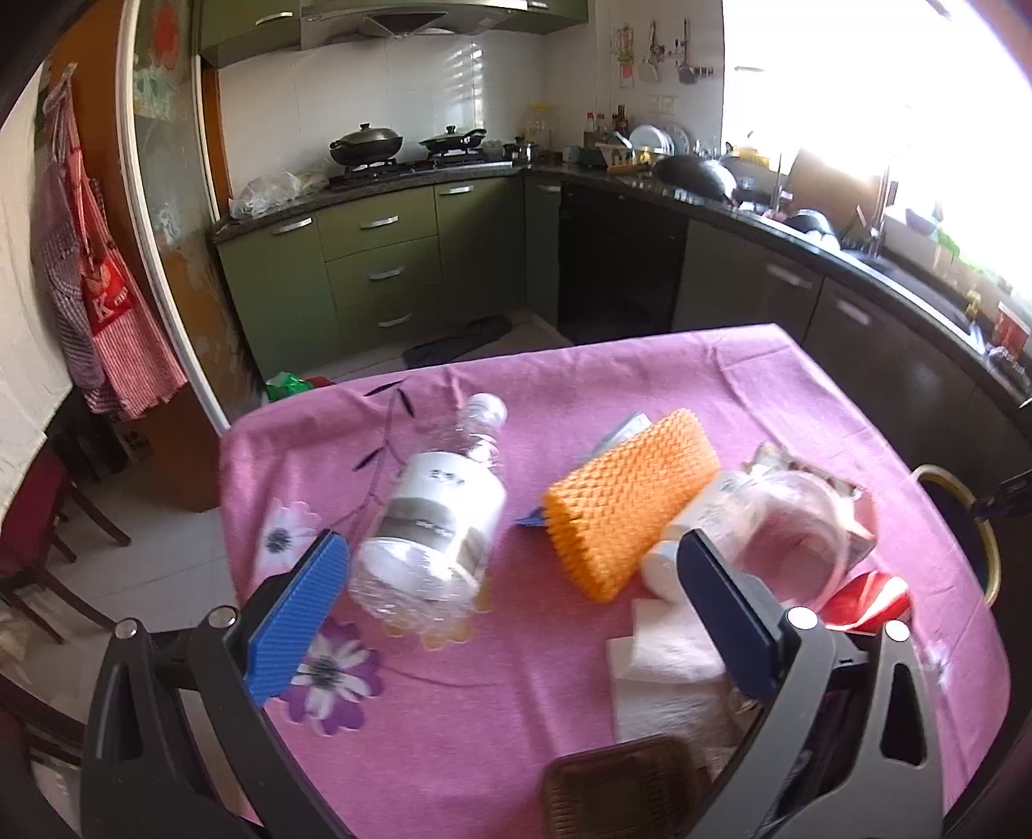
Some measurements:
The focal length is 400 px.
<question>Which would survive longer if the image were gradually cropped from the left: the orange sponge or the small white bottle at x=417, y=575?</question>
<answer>the orange sponge</answer>
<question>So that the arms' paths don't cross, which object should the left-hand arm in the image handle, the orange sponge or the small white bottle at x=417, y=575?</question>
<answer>the small white bottle</answer>
